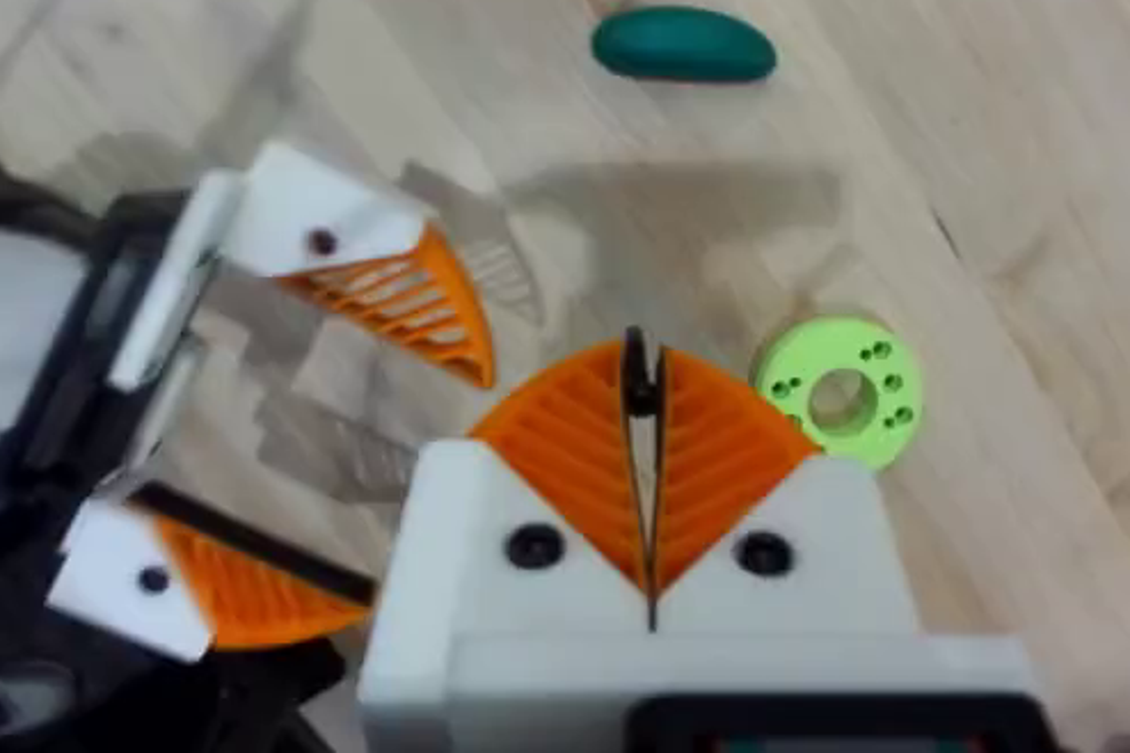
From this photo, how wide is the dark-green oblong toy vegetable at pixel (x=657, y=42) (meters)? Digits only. 0.033
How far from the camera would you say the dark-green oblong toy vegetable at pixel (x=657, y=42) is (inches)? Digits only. 15.6
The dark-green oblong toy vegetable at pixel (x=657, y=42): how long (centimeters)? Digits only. 8.7
